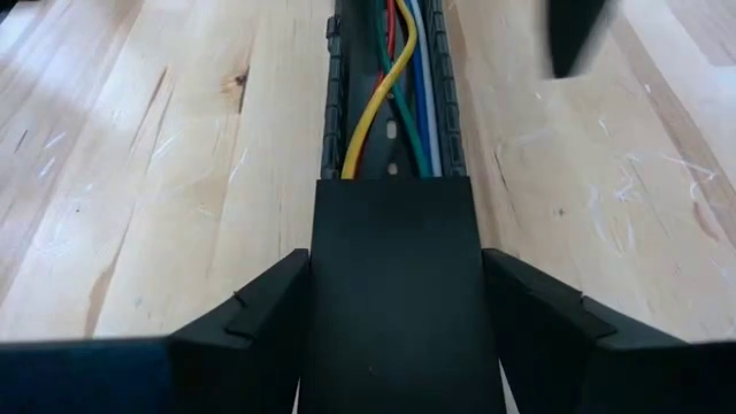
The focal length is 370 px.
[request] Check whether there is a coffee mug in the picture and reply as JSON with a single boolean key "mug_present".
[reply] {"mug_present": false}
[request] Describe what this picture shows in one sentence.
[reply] A black gripper is at a black cable duct whose open far part holds several coloured wires, including yellow, red, green, blue and white ones, on a scuffed wooden tabletop.
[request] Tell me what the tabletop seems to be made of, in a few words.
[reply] Light-coloured wood
[request] Report fingertip-to-long black slotted plastic channel at (x=334, y=104) range. (Unit: centimeters) Digits only.
[reply] 6.9
